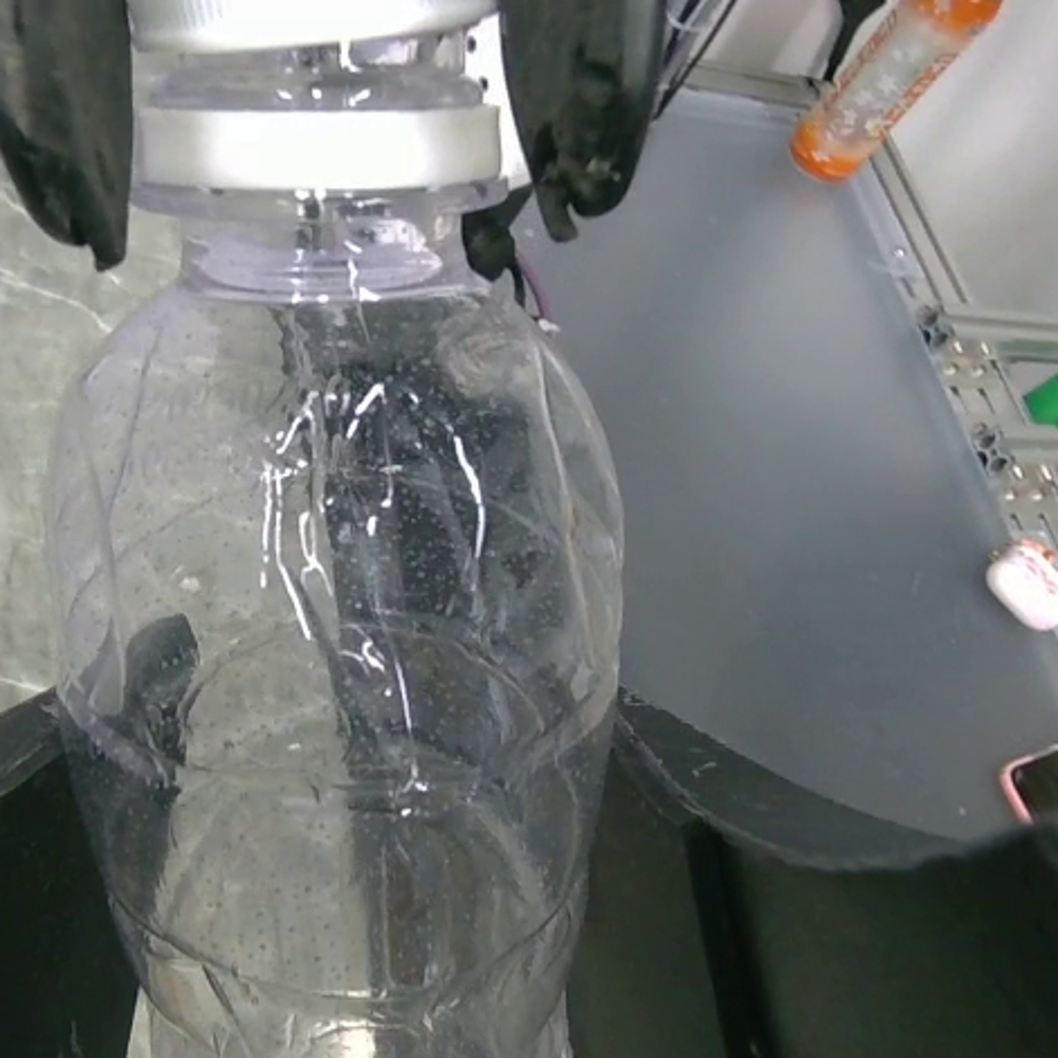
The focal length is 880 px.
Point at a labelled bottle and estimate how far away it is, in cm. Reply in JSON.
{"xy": [924, 34], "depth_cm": 66.4}
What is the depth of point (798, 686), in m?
0.543
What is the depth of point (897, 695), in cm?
56.0
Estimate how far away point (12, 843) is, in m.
0.080
